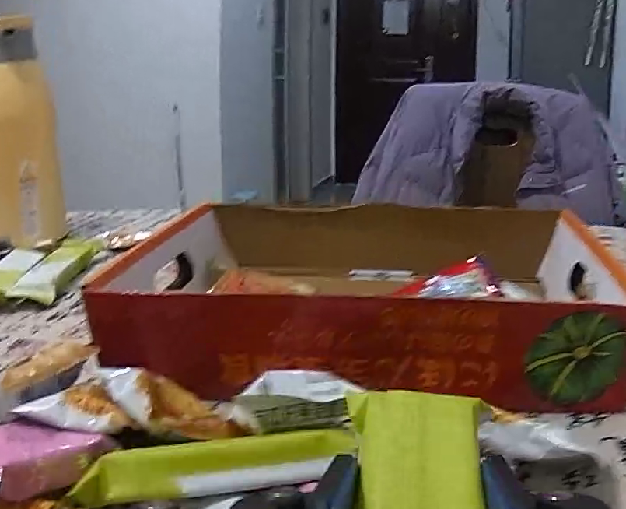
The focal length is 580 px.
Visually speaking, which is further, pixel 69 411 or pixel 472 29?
pixel 472 29

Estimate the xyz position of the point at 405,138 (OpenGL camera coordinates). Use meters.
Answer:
(0.205, 0.268, -1.305)

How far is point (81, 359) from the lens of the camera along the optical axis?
0.306 meters

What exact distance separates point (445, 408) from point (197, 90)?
294.5 cm

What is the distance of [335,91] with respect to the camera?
4.864m

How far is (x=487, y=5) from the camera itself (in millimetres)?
4338

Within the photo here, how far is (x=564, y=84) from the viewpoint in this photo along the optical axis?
9.305 feet

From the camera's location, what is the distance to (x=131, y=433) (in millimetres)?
269

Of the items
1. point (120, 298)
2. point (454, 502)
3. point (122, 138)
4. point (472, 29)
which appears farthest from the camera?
point (472, 29)

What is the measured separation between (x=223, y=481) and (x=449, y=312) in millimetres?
141

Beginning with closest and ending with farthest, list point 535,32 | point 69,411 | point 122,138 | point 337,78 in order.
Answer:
point 69,411 → point 535,32 → point 122,138 → point 337,78

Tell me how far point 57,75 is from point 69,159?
1.645 feet

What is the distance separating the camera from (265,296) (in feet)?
0.999

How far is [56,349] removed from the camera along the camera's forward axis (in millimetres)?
306

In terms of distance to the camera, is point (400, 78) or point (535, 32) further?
point (400, 78)

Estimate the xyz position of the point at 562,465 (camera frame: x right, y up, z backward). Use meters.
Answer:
(0.122, -0.104, -0.253)

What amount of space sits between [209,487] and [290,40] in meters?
4.102

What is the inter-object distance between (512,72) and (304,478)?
10.285 feet

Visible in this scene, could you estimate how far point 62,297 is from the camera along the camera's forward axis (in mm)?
529

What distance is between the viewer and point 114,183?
3.132 metres

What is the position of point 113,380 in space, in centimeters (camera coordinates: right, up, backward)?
(-10.5, -6.1, -28.2)

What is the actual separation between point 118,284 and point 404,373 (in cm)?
19.2

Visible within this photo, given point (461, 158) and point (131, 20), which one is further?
point (131, 20)
